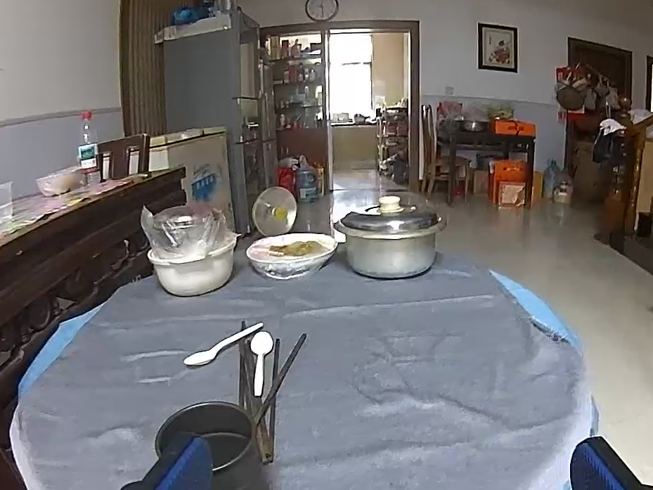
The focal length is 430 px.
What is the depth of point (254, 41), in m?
3.004
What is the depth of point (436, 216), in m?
0.820
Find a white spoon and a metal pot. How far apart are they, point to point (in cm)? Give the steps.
White spoon: pixel (198, 358), depth: about 55.7 cm
Metal pot: pixel (389, 241), depth: about 78.1 cm
Gap across the image: about 32.8 cm
Depth gap = 78.1 - 55.7 = 22.4 cm
Distance = sqrt(gap across the image^2 + depth gap^2) = sqrt(32.8^2 + 22.4^2) = 39.7 cm
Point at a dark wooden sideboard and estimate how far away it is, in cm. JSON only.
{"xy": [69, 256], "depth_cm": 65.5}
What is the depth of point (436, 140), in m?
4.527
